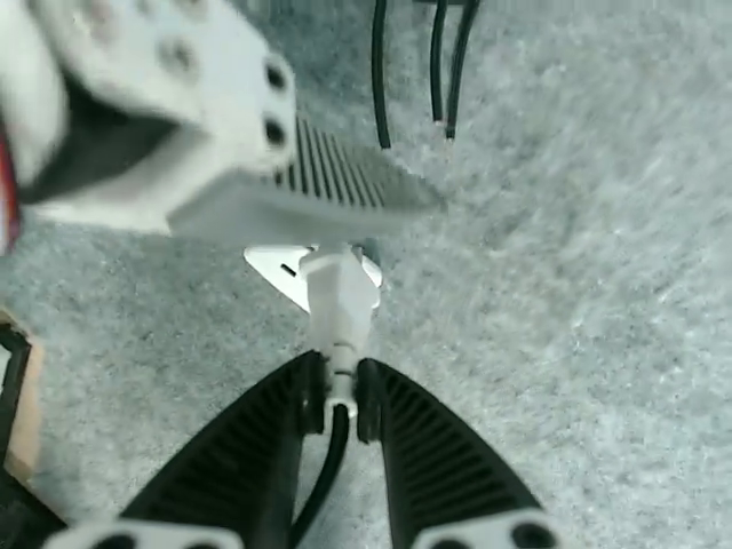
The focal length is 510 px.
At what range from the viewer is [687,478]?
0.233m

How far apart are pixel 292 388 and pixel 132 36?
2.80 inches

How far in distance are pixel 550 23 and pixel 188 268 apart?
172 mm

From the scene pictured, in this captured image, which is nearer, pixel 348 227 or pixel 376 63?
pixel 348 227

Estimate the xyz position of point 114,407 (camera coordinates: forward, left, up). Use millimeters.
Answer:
(216, 110, -55)

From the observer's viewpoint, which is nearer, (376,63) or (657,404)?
(376,63)

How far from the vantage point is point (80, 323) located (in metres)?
0.209

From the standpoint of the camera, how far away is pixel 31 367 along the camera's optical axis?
211 millimetres

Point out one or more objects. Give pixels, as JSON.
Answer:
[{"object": "white two-prong plug", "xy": [337, 300]}]

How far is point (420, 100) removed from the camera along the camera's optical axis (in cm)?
20.2

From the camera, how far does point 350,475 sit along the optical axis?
0.739 feet

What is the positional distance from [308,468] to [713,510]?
0.187 meters

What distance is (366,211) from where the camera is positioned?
0.383ft

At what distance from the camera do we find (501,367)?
221mm

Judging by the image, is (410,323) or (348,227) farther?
(410,323)

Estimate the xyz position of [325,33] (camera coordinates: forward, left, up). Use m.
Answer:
(0.196, 0.020, 0.091)

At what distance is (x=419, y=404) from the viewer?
10.8 centimetres

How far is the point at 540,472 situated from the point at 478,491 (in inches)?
6.46
